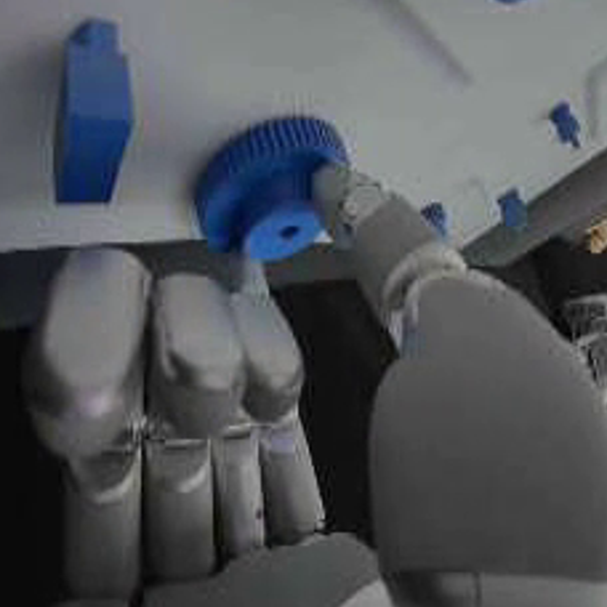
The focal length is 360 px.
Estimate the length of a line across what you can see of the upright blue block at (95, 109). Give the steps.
True size ≈ 3.2 cm
Endpoints: (87, 203), (104, 20)
Apparent size = sqrt((104 - 87)^2 + (203 - 20)^2) = 184 px
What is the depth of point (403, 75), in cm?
11.1
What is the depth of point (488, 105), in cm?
14.3
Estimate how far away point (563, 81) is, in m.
0.139
